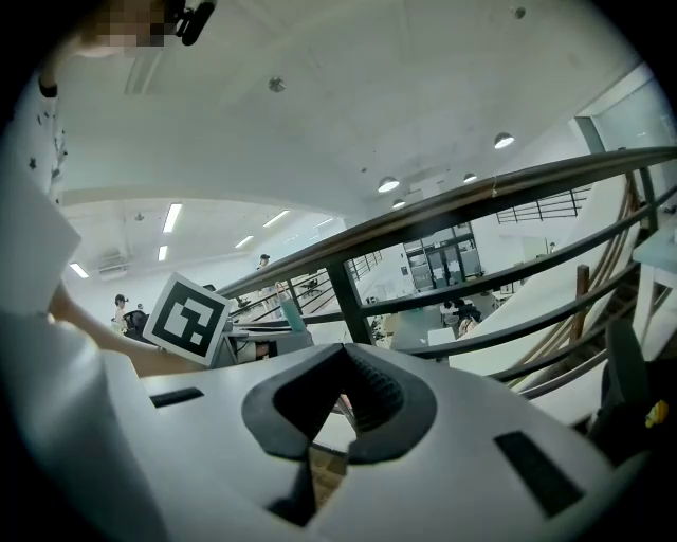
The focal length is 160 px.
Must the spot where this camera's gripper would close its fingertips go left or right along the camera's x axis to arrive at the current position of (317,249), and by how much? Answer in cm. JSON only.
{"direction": "left", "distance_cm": 6.2}

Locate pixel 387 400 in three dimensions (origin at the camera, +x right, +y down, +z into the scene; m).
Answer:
(0.023, 0.065, 0.063)

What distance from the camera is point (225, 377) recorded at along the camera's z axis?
57mm

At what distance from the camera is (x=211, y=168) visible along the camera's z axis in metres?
1.464

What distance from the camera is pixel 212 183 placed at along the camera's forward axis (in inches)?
60.32

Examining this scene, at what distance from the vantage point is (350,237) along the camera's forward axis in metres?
0.414

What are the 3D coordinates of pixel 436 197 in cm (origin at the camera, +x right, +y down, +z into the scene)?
(21.7, -15.9, 31.7)

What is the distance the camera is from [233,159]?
166.7 cm

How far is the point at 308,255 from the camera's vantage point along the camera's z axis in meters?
0.481

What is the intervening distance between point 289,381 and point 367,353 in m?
0.048

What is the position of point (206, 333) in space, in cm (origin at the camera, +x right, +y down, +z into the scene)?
(-12.4, 6.1, 11.5)

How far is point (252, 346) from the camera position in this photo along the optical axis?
6.03 inches

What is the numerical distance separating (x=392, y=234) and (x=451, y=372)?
0.350 metres

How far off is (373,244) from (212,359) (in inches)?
15.01

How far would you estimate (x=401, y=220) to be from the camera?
35.5 cm

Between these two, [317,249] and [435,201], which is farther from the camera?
[317,249]

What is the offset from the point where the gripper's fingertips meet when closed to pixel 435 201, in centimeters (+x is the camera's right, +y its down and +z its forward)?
(22.0, -20.2, 21.1)

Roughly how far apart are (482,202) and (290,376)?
17.49 inches

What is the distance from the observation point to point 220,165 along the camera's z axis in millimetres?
1552

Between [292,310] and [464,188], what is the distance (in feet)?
1.405

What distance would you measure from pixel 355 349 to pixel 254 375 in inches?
2.37
